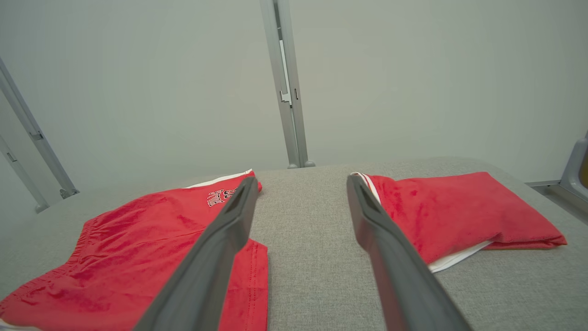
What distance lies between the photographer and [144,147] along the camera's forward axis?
71.8 centimetres

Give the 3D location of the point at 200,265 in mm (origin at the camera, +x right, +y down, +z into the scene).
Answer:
(-27, 30, 65)

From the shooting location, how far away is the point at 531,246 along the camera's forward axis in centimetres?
22.4

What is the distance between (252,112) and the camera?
62.8 cm

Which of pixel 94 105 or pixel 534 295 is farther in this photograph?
pixel 94 105

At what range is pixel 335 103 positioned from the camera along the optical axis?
62.3 centimetres

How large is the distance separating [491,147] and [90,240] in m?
0.958

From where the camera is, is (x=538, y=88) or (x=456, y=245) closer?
(x=456, y=245)

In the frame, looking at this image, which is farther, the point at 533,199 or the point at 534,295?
the point at 533,199

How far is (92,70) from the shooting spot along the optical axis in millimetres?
600

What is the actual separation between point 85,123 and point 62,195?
34.7cm

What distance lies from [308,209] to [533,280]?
24.4cm

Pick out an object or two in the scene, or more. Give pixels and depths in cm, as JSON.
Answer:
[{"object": "shorts", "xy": [138, 238], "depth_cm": 29.9}]

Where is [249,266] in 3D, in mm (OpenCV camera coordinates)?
(-45, 104, 226)

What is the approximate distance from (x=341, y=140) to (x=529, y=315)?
53.9 cm

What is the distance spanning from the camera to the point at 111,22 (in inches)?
21.17

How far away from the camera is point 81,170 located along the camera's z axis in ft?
2.579

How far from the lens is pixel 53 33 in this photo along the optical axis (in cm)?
55.6
